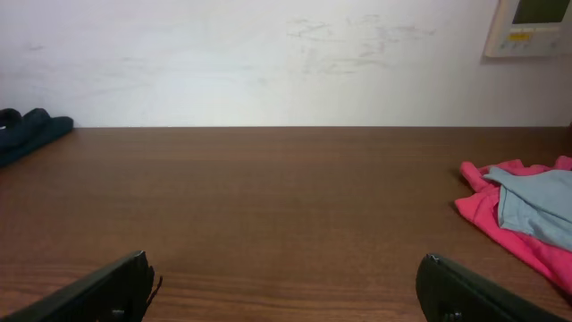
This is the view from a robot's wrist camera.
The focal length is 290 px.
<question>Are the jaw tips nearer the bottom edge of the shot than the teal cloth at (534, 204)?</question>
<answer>Yes</answer>
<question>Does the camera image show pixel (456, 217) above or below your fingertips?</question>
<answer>Above</answer>
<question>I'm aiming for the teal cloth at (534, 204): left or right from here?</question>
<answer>Right</answer>
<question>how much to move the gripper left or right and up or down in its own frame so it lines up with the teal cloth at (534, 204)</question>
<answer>11.9 inches to the right, then 4.8 inches down</answer>
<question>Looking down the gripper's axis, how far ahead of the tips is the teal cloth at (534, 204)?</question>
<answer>~8.8 inches</answer>
